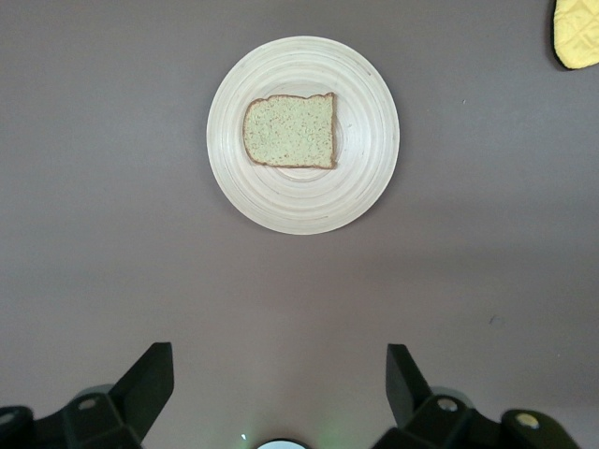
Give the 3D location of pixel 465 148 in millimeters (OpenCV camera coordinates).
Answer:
(268, -132, 592)

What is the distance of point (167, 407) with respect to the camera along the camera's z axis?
0.701m

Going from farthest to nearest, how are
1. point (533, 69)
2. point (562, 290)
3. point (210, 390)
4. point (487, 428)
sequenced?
point (210, 390)
point (562, 290)
point (533, 69)
point (487, 428)

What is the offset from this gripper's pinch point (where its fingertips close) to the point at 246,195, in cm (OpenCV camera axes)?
(-8.2, -11.6, 43.5)

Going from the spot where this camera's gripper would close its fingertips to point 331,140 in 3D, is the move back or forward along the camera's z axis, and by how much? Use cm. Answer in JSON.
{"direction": "forward", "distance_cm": 41.0}

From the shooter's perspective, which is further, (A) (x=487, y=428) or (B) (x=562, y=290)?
(B) (x=562, y=290)

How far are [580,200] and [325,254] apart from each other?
432 millimetres

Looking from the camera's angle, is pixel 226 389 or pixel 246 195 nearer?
pixel 246 195

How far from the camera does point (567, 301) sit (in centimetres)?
62.6

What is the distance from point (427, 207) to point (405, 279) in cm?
13.0

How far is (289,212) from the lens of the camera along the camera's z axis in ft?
1.978

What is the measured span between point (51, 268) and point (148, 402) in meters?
0.671

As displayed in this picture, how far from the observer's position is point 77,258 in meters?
0.657

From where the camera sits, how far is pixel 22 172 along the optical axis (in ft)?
2.082

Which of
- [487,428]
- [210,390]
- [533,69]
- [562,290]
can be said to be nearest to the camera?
[487,428]

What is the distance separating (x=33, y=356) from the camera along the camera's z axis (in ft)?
2.287

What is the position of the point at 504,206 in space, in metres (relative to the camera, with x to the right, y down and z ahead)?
(0.339, -0.037, 0.603)

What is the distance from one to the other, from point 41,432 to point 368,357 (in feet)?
2.031

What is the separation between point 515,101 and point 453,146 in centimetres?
11.6

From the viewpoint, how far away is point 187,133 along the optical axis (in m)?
0.613

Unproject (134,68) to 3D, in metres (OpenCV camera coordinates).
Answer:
(-0.279, -0.265, 0.596)

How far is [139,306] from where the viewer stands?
2.188ft

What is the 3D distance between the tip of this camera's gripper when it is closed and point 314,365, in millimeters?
541

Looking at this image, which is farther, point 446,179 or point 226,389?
point 226,389

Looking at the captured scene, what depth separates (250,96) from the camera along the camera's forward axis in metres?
0.575

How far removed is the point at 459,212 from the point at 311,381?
40.4 cm

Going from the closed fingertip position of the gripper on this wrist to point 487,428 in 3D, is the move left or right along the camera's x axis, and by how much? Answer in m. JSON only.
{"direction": "right", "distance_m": 0.062}
